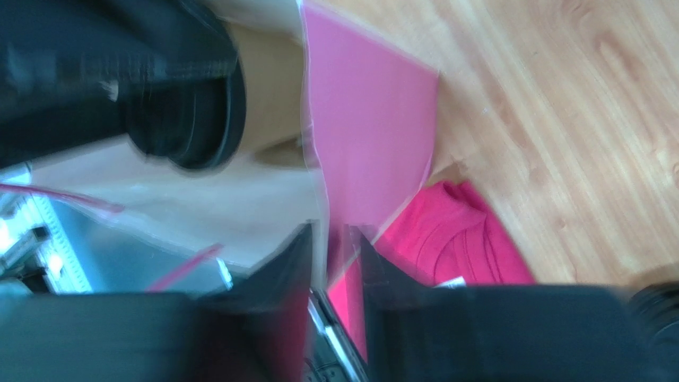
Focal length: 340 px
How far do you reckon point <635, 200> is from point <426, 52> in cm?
Approximately 23.9 cm
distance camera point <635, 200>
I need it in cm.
Approximately 30.7 cm
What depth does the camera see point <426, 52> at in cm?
Approximately 35.7 cm
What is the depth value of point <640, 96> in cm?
Approximately 29.4 cm
